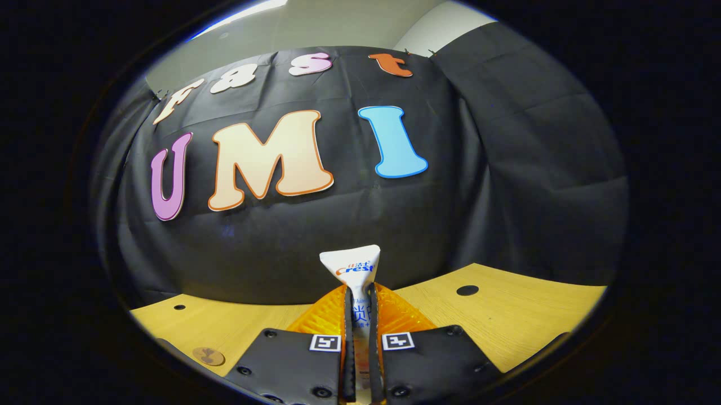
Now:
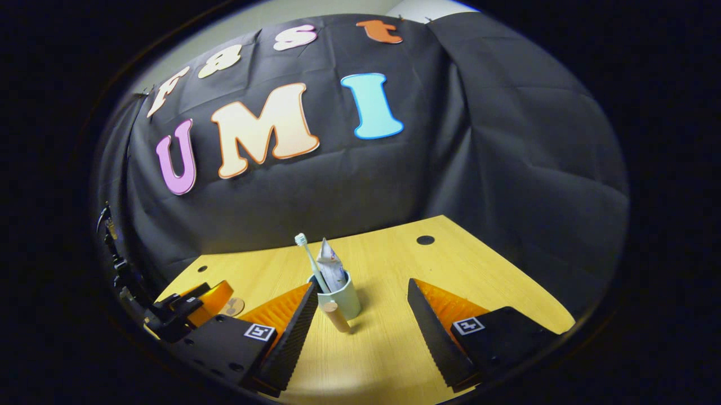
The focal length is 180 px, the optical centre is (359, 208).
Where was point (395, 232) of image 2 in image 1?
[425, 287]
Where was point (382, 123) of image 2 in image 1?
[405, 160]
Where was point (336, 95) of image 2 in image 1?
[353, 127]
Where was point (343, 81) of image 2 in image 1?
[361, 112]
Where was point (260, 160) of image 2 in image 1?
[260, 194]
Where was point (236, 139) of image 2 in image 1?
[235, 166]
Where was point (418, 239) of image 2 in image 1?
[458, 291]
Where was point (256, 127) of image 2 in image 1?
[260, 155]
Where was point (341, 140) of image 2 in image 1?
[359, 179]
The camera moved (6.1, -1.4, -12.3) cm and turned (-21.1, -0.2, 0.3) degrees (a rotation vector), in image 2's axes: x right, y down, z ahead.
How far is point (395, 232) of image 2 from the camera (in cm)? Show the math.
Same point in image 1: (425, 287)
Lens distortion: too large to triangulate
Depth ≈ 56.6 cm
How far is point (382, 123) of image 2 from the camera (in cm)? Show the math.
Same point in image 1: (405, 160)
Lens distortion: too large to triangulate
Depth ≈ 55.2 cm
